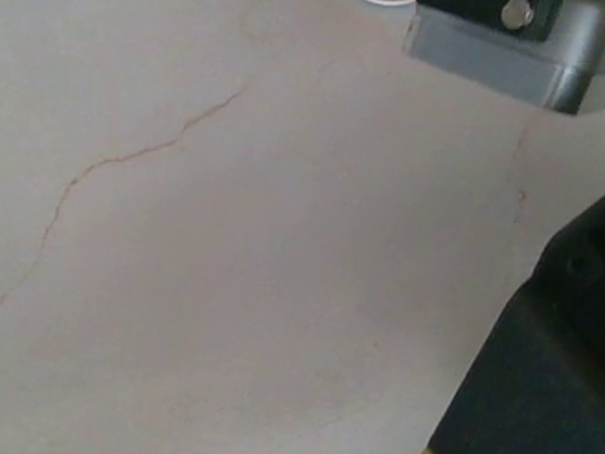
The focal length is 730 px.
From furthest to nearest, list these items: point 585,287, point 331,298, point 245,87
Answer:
point 245,87 > point 331,298 > point 585,287

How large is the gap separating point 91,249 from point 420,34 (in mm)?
146

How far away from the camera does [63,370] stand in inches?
9.17

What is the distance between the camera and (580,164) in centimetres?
25.8

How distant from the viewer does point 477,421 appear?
0.121 m

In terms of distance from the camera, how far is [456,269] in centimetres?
24.4

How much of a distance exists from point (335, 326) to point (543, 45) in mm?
126

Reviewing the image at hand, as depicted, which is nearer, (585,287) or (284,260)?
(585,287)

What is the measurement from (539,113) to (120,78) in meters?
0.155

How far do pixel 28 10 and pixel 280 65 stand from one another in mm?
100

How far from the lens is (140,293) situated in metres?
0.242

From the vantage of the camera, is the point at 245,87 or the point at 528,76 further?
the point at 245,87

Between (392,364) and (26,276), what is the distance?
0.126 m

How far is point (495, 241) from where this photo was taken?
0.247 metres

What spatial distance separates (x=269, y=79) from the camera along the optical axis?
10.70 inches

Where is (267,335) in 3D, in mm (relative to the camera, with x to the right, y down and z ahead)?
(-11, 36, 236)

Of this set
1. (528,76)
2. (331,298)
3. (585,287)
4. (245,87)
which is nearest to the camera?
(585,287)

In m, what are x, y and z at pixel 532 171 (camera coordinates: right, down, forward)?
(0.082, -0.019, 0.257)

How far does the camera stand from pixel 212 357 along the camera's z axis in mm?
234

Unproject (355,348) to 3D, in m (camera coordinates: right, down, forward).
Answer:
(0.017, 0.040, 0.235)

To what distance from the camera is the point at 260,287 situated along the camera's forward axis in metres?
0.242

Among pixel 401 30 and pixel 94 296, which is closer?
pixel 94 296
